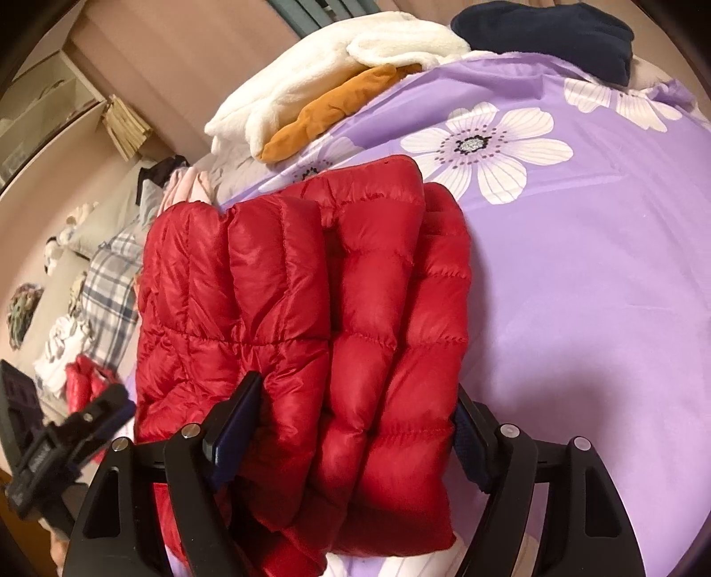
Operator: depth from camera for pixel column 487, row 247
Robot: Close to 0.166 meters.
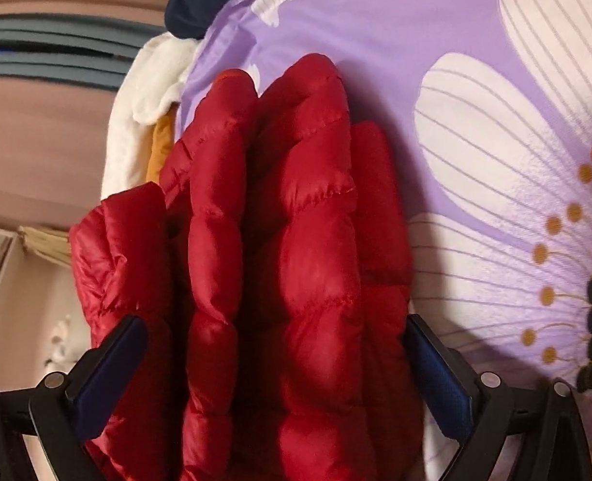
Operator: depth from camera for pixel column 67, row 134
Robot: Close to 0.934 meters.
